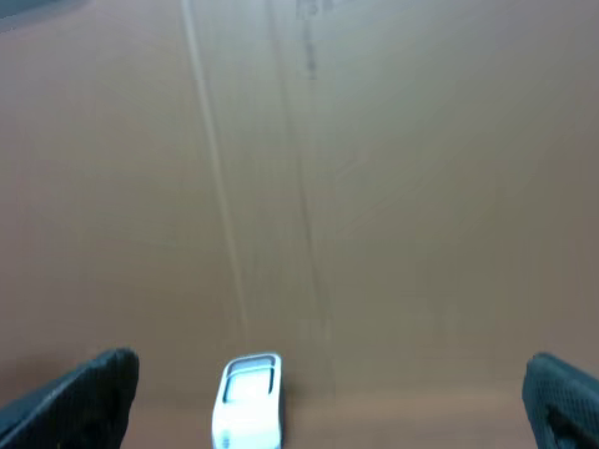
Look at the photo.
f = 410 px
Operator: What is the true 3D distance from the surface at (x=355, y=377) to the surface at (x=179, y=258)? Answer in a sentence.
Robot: The real-world distance between the surface at (x=355, y=377) and the surface at (x=179, y=258) is approximately 360 millimetres.
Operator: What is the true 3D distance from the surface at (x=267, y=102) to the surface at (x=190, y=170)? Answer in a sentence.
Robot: The real-world distance between the surface at (x=267, y=102) and the surface at (x=190, y=170) is approximately 176 millimetres.
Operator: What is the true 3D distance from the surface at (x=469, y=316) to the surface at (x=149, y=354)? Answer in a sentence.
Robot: The real-world distance between the surface at (x=469, y=316) and the surface at (x=149, y=354) is approximately 569 millimetres.
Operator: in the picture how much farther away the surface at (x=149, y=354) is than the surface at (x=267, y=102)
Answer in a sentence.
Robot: From the viewpoint, the surface at (x=149, y=354) is farther than the surface at (x=267, y=102) by approximately 124 millimetres.
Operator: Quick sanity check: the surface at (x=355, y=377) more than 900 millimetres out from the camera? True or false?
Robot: False.
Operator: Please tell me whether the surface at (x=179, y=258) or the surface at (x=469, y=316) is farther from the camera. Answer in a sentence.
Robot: Of the surface at (x=179, y=258) and the surface at (x=469, y=316), the one farther from the camera is the surface at (x=179, y=258).
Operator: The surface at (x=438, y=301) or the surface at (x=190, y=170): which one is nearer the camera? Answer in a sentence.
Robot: Of the surface at (x=438, y=301) and the surface at (x=190, y=170), nearest the camera position is the surface at (x=438, y=301).
